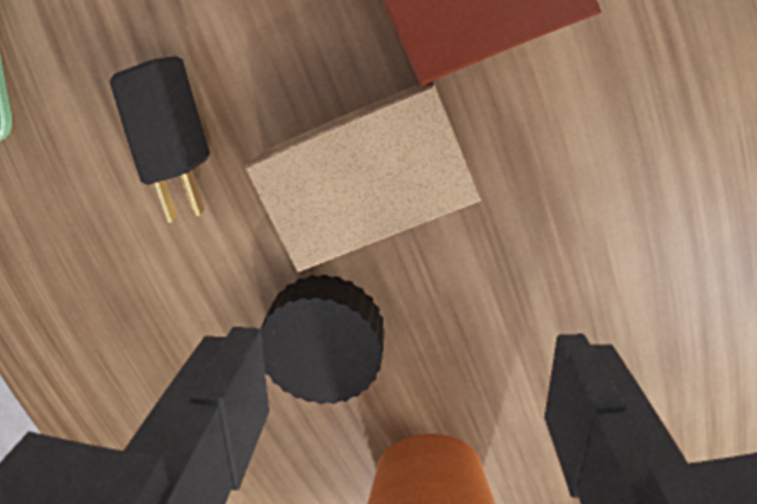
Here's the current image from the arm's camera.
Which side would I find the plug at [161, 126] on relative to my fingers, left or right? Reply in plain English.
I'd say left.
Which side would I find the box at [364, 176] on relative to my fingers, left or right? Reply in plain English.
I'd say left.
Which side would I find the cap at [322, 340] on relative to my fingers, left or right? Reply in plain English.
I'd say left.
